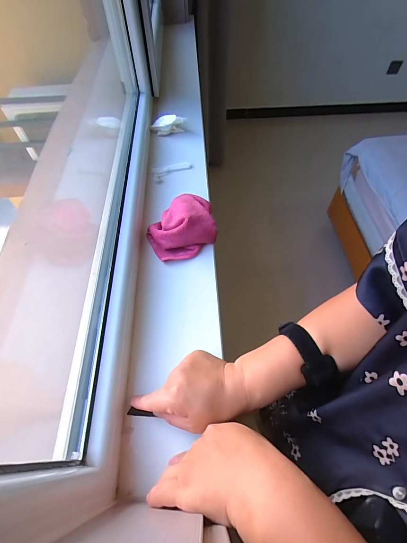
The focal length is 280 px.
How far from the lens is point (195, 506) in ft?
0.713

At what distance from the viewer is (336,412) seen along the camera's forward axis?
0.920 ft

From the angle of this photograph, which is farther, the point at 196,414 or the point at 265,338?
the point at 265,338

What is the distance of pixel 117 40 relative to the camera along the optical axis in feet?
2.016

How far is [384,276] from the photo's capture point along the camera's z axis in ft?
0.900

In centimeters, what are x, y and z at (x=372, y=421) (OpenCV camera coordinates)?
(15.1, 13.4, 24.8)

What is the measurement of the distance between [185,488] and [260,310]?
7.739 feet

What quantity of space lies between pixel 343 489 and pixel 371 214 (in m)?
1.413

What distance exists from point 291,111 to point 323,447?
2.775m

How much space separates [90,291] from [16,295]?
0.565ft

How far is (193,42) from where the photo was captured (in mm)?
1011

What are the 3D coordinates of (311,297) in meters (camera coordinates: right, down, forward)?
(0.958, 0.233, 2.464)

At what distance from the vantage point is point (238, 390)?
297 mm

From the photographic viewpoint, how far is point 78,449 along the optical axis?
282 mm

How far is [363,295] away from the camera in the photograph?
0.294m

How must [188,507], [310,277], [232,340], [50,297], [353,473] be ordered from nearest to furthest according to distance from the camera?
[188,507] → [353,473] → [50,297] → [310,277] → [232,340]

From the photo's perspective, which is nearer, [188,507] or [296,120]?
[188,507]

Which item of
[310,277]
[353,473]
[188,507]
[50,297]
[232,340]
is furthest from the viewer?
[232,340]

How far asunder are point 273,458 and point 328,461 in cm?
12.0

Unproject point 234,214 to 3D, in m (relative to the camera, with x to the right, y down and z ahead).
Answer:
(0.236, -0.428, 2.088)

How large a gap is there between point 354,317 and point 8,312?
500mm

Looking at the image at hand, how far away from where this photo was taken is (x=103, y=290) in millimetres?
394

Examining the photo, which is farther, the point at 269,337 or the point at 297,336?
the point at 269,337
